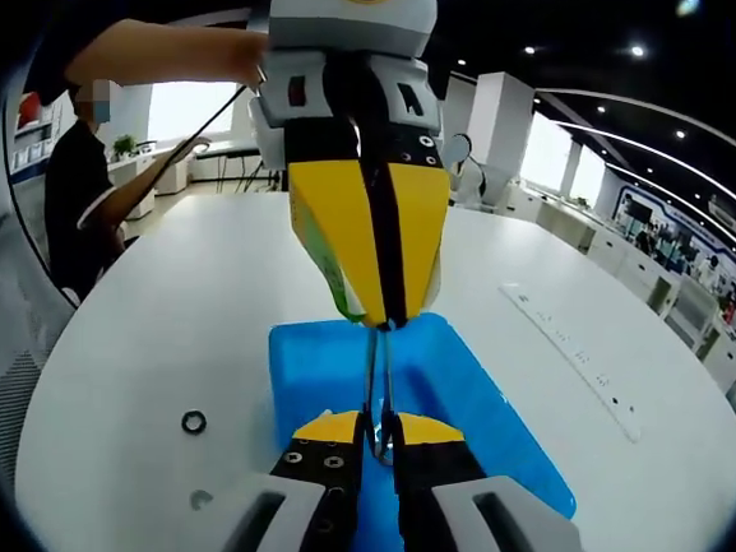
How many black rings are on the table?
One black ring.
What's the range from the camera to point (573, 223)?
247.3 centimetres
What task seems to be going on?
Two yellow-tipped grippers seem to be handling a small metal object over a tray.
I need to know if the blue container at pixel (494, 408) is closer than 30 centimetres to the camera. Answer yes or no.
yes
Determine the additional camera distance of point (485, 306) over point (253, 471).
19.6 centimetres
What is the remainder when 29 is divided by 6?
The remainder is 5.
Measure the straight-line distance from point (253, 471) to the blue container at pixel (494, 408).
14.7 centimetres
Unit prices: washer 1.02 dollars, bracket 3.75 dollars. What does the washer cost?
The washer costs 1.02 dollars.
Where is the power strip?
The power strip is lying on the white table.
